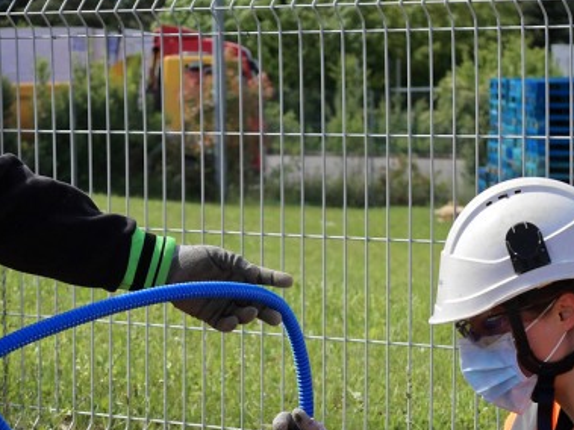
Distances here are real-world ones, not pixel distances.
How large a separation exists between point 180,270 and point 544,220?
0.97m

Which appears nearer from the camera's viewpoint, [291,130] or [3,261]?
[3,261]

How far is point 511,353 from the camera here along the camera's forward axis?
2583 millimetres

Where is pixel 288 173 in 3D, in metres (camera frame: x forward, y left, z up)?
(5.60, -0.01, 0.15)

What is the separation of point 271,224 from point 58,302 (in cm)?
104

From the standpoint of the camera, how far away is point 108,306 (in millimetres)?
2680

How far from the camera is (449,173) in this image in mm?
5169

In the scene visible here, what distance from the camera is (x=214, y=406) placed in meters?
5.94

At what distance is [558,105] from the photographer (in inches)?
200

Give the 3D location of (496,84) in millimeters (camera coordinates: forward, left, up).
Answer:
(5044, -704, 440)

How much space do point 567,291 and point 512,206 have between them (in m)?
0.18

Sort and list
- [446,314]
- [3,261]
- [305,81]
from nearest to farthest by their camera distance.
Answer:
[446,314] < [3,261] < [305,81]

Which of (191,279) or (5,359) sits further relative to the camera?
(5,359)

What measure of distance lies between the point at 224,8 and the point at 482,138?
1090 millimetres

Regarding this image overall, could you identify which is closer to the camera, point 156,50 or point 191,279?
point 191,279

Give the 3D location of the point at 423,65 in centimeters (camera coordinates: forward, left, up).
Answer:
(516, -47, 51)

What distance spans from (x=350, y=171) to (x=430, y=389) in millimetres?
876

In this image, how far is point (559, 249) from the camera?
2502 mm

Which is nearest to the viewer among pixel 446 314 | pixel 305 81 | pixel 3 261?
pixel 446 314

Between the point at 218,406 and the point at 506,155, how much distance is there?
167cm

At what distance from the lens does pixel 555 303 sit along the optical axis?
8.33 ft

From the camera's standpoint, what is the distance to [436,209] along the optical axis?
5.24m

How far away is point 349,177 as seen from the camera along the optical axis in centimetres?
543
